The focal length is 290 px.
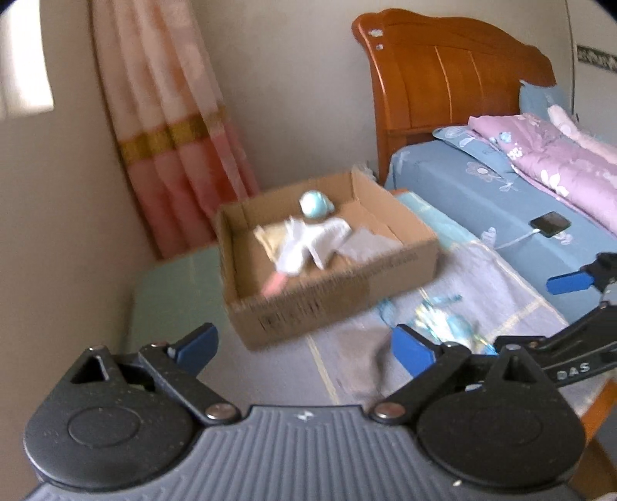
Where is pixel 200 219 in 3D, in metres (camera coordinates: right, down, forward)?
(-0.282, -0.109, 0.735)

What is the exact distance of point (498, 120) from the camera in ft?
2.786

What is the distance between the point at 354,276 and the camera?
0.987 ft

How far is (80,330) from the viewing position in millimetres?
274

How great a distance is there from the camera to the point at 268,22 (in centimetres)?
82.7

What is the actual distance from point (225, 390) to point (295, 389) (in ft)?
0.259

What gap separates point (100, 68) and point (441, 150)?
3.998 ft

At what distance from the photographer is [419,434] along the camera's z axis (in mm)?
49

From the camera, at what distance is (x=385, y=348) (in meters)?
0.300

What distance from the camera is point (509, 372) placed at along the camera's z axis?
0.249 ft

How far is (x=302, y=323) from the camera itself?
0.320m

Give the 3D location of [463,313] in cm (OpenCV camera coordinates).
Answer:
(19.5, 6.7, 31.1)

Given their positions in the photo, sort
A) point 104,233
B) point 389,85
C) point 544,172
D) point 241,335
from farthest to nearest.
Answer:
point 389,85
point 544,172
point 104,233
point 241,335

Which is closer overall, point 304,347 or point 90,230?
point 304,347

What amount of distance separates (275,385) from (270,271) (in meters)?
0.172

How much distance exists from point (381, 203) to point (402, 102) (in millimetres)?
835

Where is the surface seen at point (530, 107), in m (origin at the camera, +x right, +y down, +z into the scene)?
(1.254, -0.848, 1.054)

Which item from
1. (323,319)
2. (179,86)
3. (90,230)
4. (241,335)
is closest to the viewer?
(241,335)

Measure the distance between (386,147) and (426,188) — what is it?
0.930 feet

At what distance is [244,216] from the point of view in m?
0.490

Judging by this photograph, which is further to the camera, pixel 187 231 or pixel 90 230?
pixel 187 231

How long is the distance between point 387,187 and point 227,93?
0.771 m
